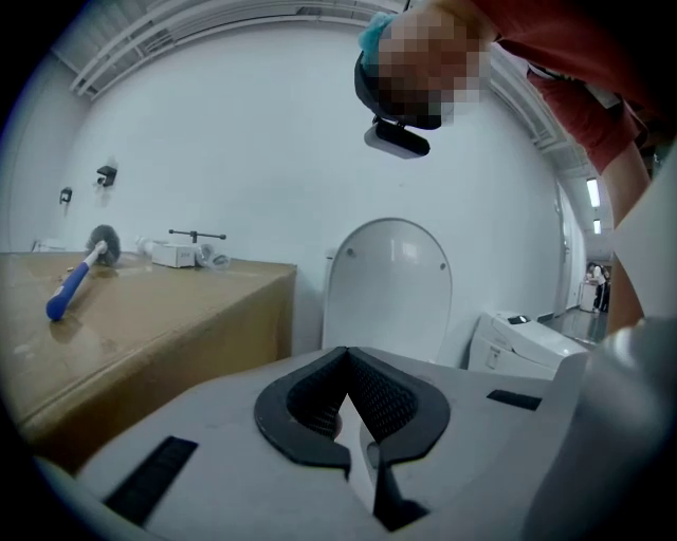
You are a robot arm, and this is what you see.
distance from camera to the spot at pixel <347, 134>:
56.8 centimetres
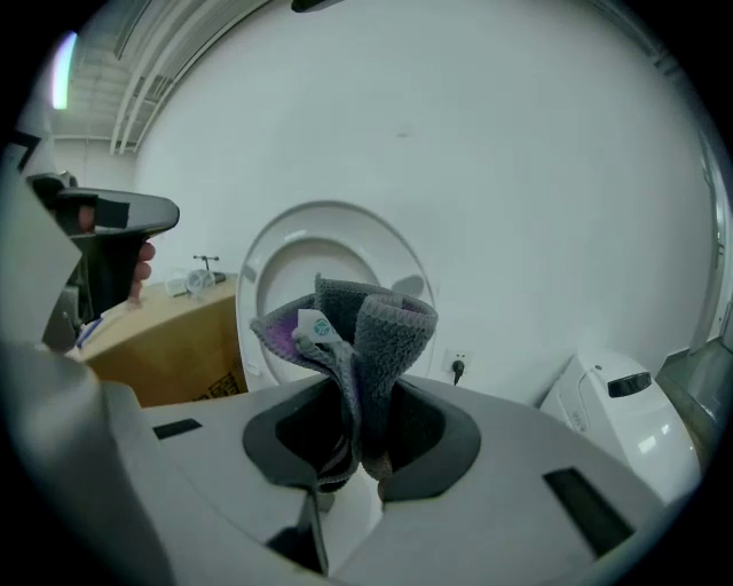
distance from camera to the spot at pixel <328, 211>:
22.8 centimetres
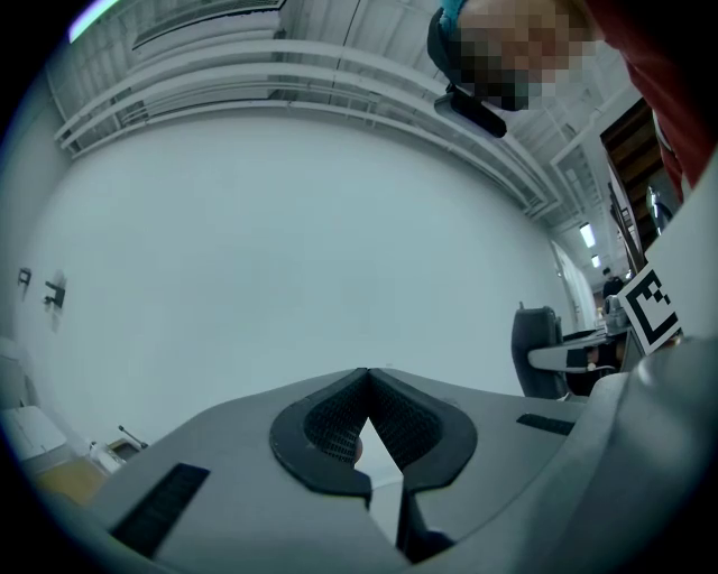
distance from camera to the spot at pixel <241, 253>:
49.1 centimetres
